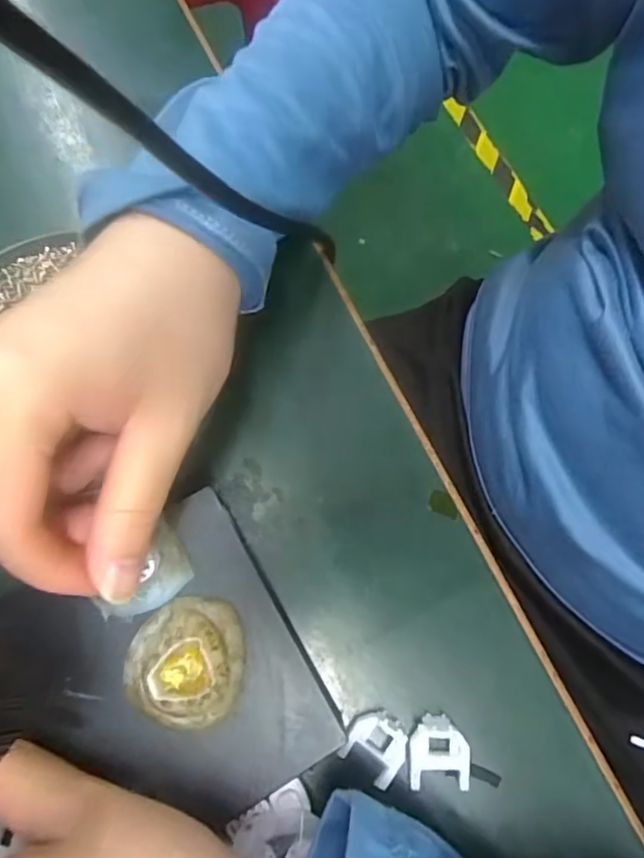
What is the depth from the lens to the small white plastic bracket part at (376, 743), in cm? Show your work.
Edges: (378, 710), (343, 759)
True span across the view ~ 2.2 cm
Apparent span = sqrt((378 - 343)**2 + (759 - 710)**2) = 60 px
Focal length ~ 560 px
Distance from the camera = focal length * true span / apparent span = 560 * 2.2 / 60 = 20.5 cm
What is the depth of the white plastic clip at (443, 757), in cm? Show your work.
Edges: (419, 721), (419, 790)
True span across the view ~ 2.5 cm
Apparent span = 790 - 721 = 69 px
Distance from the camera = focal length * true span / apparent span = 560 * 2.5 / 69 = 20.3 cm
